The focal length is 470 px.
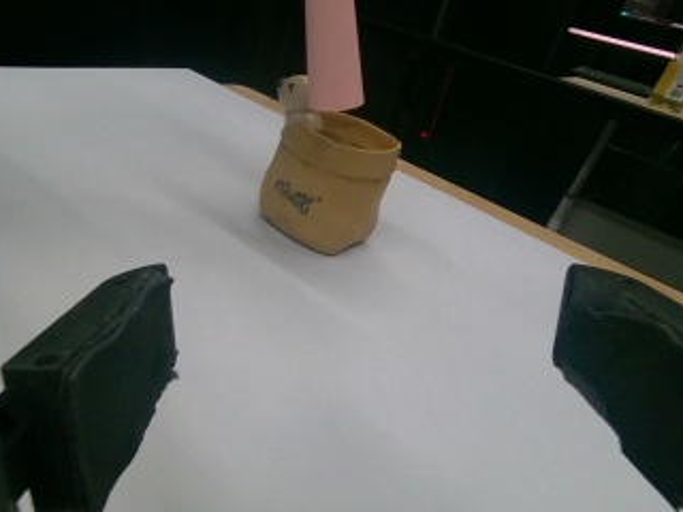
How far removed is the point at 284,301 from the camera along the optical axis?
0.262m

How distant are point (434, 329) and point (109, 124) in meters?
0.339

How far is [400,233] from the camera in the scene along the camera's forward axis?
14.73 inches

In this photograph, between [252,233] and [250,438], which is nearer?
[250,438]

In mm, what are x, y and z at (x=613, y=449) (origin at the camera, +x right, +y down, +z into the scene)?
(133, 94, 230)

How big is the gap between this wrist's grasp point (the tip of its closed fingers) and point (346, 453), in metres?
0.107

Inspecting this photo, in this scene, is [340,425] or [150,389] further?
[340,425]

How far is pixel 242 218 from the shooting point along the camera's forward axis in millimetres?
329

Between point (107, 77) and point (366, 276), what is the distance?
420 mm

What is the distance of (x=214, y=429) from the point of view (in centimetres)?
18.2

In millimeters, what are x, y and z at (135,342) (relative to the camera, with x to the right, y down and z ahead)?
(-34, 14, 75)

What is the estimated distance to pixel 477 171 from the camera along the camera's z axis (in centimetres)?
183.4

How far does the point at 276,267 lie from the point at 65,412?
0.755ft

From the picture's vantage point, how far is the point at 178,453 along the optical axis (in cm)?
17.0

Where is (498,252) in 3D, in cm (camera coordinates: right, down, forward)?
(13.0, -0.3, 39.1)

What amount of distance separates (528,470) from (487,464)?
0.062ft

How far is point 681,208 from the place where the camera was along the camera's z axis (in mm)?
1472

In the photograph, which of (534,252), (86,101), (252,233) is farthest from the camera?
(86,101)

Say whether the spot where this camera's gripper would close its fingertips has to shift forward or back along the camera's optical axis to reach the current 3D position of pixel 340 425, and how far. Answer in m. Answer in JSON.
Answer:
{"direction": "forward", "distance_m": 0.088}

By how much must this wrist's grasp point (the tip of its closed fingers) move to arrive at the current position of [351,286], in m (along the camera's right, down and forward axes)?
(0.001, 0.013, 0.179)

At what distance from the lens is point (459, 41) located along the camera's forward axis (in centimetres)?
168.1

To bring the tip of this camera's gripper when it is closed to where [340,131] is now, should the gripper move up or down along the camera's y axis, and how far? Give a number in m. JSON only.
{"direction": "up", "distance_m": 0.097}

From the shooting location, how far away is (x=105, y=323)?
70 mm

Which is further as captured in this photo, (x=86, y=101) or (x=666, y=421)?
(x=86, y=101)

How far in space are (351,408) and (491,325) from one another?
12.9 centimetres

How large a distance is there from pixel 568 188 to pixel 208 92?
1.401 metres

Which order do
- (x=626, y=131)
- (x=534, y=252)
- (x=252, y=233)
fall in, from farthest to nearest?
1. (x=626, y=131)
2. (x=534, y=252)
3. (x=252, y=233)
